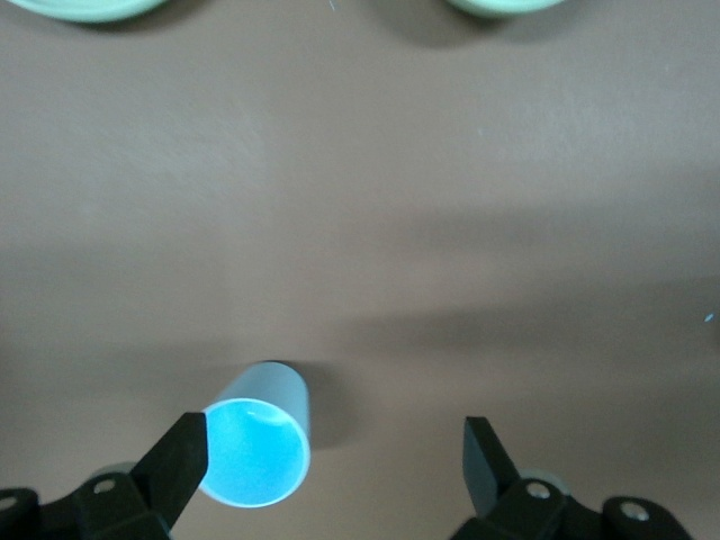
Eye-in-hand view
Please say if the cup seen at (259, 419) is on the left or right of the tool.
left

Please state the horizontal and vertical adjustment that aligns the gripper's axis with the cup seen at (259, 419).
7.4 cm to the left and 7.0 cm down

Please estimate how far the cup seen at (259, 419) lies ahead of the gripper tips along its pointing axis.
18.1 cm

